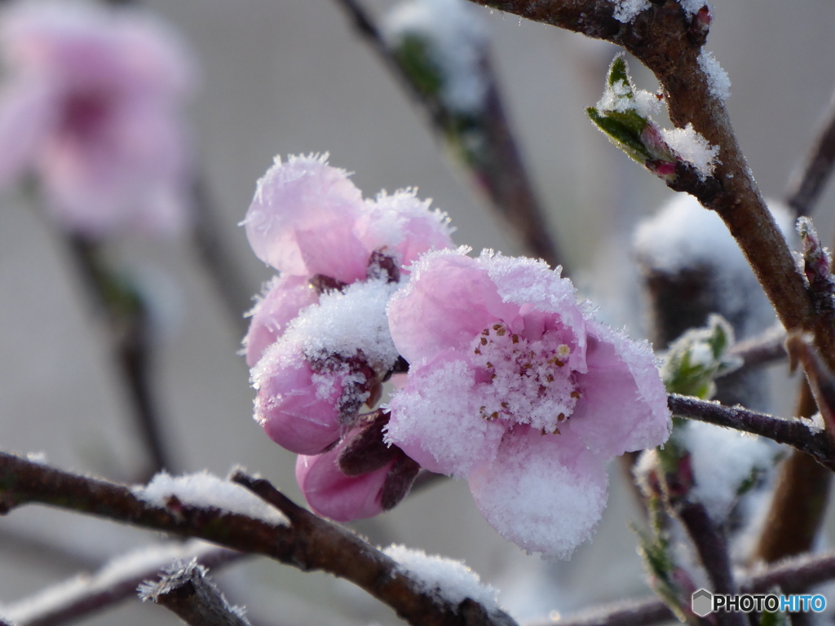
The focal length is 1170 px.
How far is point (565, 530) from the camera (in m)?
0.11
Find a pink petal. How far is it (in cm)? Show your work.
Location: (541, 491)
Edge pixels: (478, 468), (601, 513)
Size in the image = √((601 - 478)² + (513 - 468)²) = 131 px
True size ≈ 1.3 cm
Distance = focal length · true size / size in the image = 1170 · 1.3 / 131 = 11.6 cm
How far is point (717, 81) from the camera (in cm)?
11.1
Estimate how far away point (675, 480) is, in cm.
13.6
